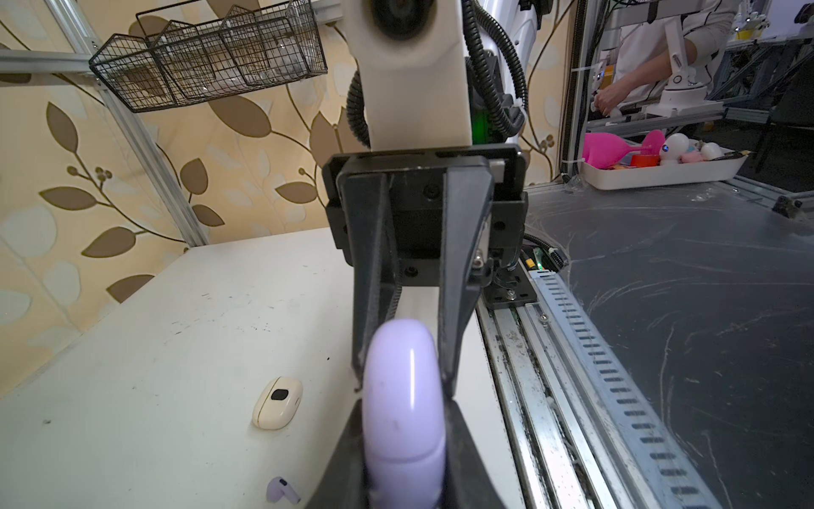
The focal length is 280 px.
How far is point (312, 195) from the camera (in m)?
0.751
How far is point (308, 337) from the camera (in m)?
0.404
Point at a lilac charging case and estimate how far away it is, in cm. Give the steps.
Pixel: (402, 396)
Edge pixels: (362, 415), (443, 413)
Size in pixels = √((443 - 362)² + (415 - 413)²) = 81 px
Real size ≈ 2.2 cm
Depth = focal length × real size / size in pixels = 280 × 2.2 / 81 = 7.6 cm
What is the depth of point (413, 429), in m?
0.069
